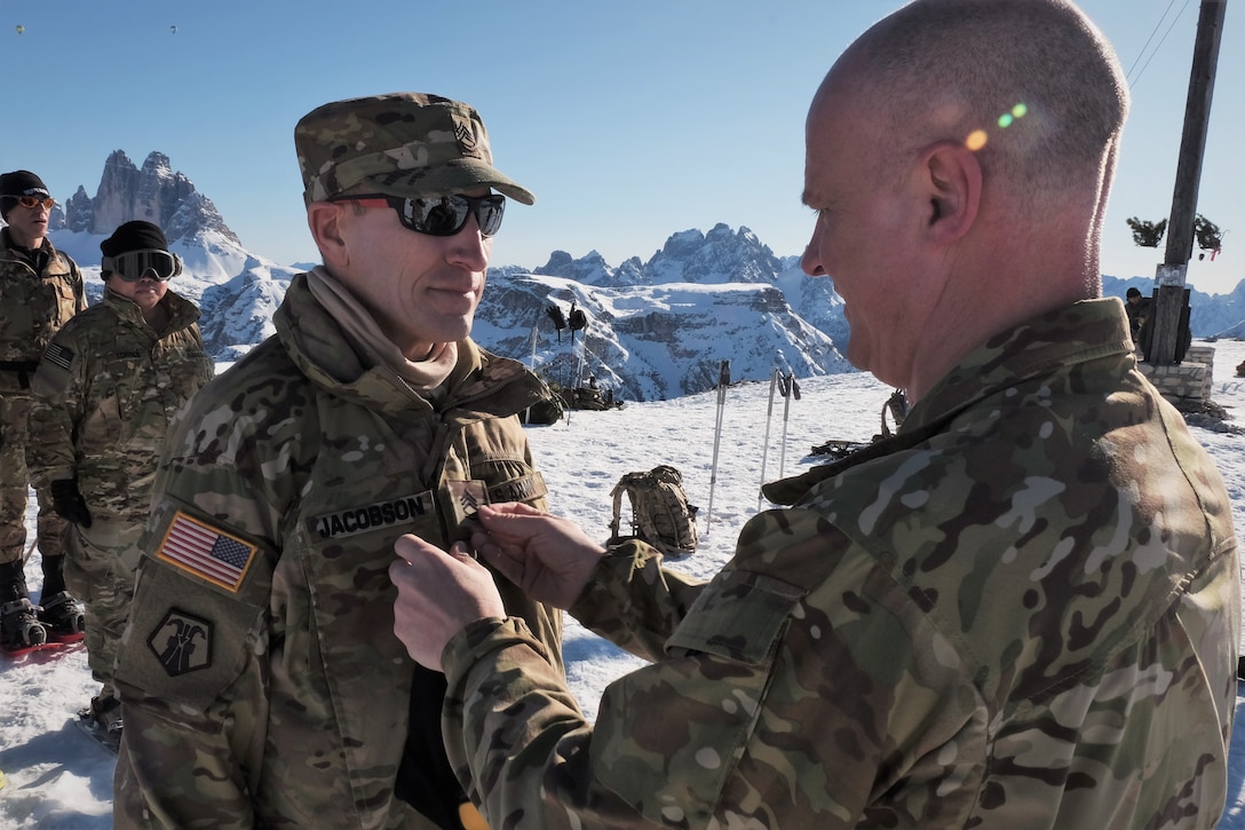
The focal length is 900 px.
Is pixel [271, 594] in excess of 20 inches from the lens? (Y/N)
Y
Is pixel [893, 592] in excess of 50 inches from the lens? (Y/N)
N
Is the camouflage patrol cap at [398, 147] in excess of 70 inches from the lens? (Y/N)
N
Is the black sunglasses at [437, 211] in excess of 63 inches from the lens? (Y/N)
N
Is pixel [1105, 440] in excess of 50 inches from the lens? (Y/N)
N
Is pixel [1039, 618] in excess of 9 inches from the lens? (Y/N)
Y
